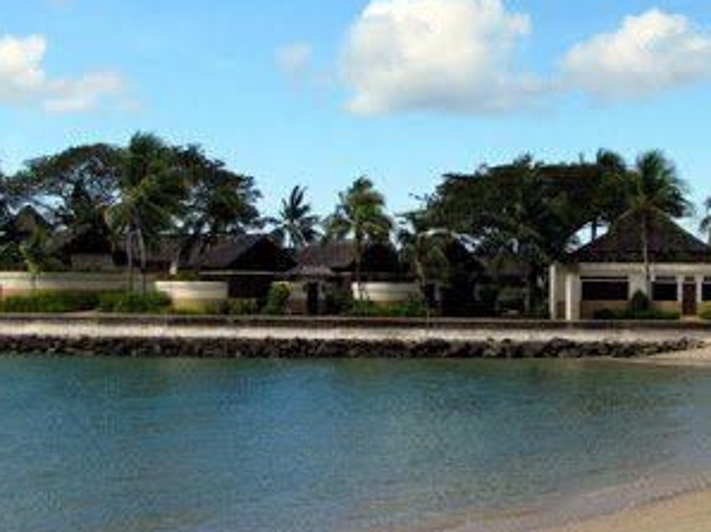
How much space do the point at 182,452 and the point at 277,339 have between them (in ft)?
111

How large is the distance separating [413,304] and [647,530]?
165 ft

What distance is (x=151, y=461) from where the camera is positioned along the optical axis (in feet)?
68.7

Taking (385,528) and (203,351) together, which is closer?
(385,528)

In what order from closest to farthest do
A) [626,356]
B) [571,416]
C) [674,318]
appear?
[571,416] → [626,356] → [674,318]

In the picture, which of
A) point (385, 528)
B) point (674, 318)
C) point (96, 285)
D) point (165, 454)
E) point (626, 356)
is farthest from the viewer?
point (96, 285)

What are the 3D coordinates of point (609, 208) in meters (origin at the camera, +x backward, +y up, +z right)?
(-67.43, 3.47, 15.39)

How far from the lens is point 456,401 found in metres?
32.3

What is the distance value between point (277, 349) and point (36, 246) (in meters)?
20.9

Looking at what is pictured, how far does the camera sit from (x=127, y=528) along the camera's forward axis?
1478 centimetres

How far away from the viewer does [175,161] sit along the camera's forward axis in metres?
81.2

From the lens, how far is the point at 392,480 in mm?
18185

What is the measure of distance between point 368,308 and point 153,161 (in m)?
15.4

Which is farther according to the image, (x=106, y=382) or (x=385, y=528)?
(x=106, y=382)

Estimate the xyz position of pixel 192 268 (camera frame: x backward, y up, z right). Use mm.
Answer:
(-71669, -157, -10003)

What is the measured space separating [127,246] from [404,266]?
59.5 feet

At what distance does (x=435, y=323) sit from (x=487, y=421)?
1232 inches

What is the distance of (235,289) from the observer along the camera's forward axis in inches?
2700

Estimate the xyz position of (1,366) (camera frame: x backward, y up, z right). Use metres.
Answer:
(-50.23, -4.27, -14.96)

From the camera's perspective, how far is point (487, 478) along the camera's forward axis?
18.2m

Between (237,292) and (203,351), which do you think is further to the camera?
(237,292)

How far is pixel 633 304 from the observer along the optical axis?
59.9 m

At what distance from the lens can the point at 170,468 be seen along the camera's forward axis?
1992 centimetres
